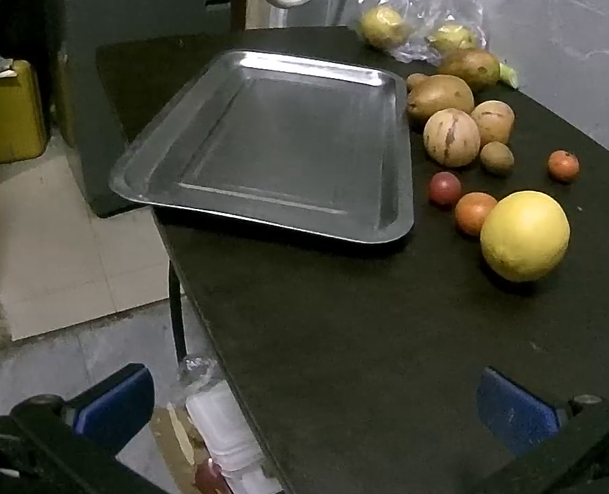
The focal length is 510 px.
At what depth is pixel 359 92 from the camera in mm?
512

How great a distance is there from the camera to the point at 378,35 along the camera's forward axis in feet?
1.998

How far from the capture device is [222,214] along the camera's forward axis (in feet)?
1.004

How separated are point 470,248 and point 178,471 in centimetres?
60.1

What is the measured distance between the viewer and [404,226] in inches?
12.67

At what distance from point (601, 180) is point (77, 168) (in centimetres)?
139.7

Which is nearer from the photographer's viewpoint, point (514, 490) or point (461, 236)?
point (514, 490)

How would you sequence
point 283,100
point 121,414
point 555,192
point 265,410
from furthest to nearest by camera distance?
point 283,100, point 555,192, point 265,410, point 121,414

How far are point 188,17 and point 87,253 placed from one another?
705mm

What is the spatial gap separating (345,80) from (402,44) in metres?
0.144

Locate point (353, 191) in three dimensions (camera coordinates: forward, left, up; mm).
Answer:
(369, -36, 41)

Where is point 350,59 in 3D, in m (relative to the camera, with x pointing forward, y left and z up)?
(0.597, -0.056, 0.231)

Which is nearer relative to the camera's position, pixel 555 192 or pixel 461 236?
pixel 461 236

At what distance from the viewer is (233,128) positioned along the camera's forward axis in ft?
1.387

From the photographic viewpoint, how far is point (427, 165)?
0.414m

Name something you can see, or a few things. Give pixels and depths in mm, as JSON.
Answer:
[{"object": "rectangular silver metal tray", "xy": [271, 142], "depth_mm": 412}, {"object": "small orange round fruit", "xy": [475, 212], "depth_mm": 326}]

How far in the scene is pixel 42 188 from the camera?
154.3 centimetres

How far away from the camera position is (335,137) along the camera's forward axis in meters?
0.429
